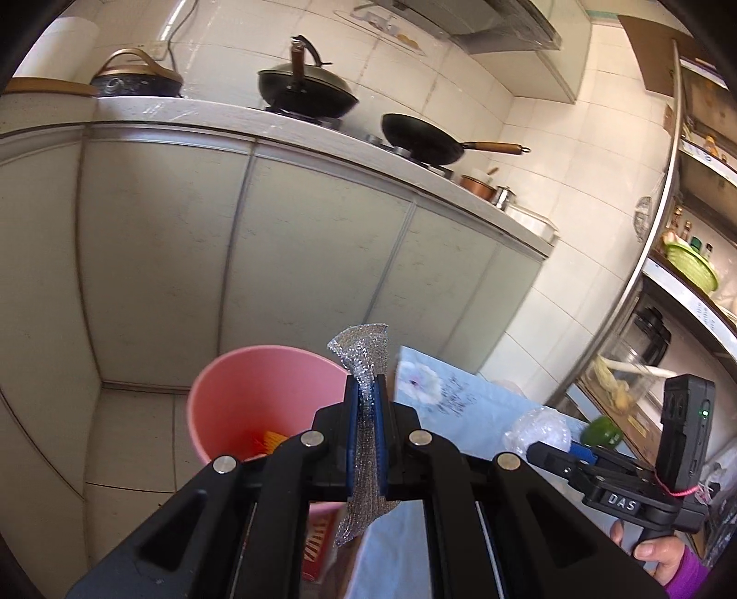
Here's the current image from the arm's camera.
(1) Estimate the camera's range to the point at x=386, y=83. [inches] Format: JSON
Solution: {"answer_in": 35.0}
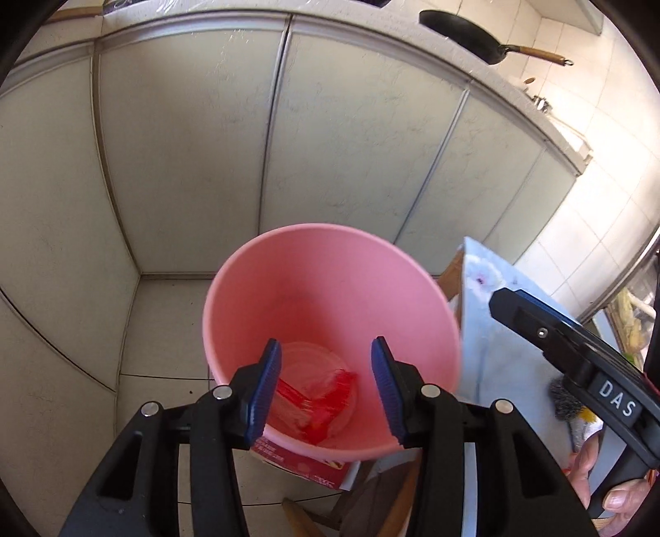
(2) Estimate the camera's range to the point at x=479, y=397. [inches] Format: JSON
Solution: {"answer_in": 7.2}
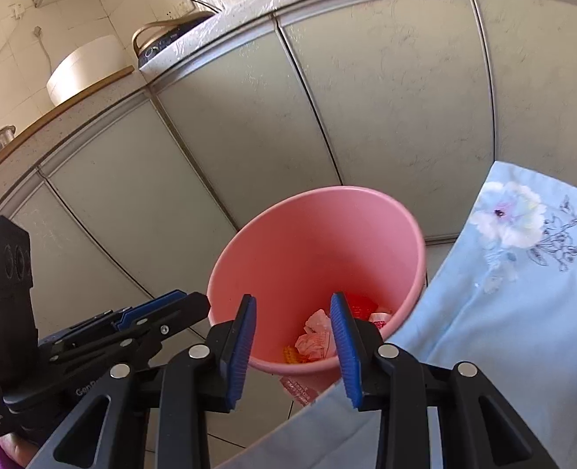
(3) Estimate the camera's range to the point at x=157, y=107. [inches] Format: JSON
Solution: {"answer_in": 23.4}
